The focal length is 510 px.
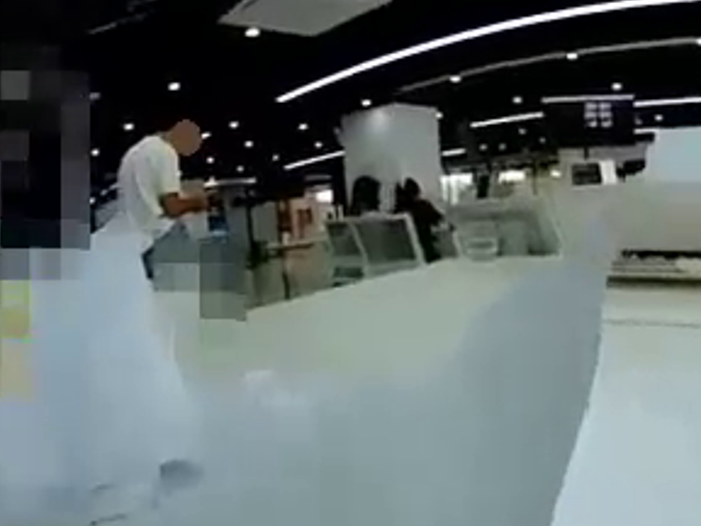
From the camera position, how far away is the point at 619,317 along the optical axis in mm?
462

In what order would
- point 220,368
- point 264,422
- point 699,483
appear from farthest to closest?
point 220,368 > point 264,422 > point 699,483

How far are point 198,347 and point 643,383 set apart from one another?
535 mm

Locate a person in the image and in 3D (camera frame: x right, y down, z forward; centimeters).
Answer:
(149, 188), at (-95.7, -35.9, 226.9)

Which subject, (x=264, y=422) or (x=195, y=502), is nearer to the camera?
(x=195, y=502)

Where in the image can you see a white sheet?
[436, 422]

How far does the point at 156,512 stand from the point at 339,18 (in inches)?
153.59

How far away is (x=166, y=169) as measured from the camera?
7.615 ft

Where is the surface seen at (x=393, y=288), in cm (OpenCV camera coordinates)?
(7.4, 4.4, 88.8)

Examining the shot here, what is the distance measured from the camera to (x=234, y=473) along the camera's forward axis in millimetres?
260

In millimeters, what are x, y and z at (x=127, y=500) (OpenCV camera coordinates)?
(-129, 117, 238)

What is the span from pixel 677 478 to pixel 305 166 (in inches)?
224.44

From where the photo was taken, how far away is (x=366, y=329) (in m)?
0.58

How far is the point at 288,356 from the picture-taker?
1.674ft

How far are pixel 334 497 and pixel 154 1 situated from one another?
85.2cm

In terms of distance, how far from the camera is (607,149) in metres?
3.03

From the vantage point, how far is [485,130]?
18.283ft

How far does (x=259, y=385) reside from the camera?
424mm

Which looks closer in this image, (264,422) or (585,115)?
(264,422)
